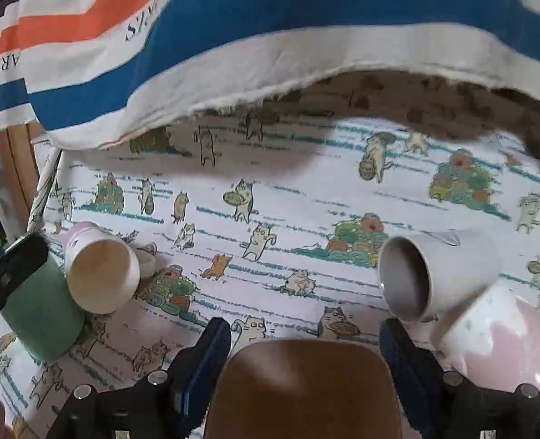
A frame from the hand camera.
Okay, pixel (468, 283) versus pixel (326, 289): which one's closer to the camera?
Pixel (468, 283)
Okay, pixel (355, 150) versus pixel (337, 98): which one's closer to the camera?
Pixel (355, 150)
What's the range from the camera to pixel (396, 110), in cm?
Around 30.6cm
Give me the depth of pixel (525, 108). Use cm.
Around 27.8cm
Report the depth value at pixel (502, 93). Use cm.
Around 29.3cm
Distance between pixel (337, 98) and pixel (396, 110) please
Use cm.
Around 7.8cm
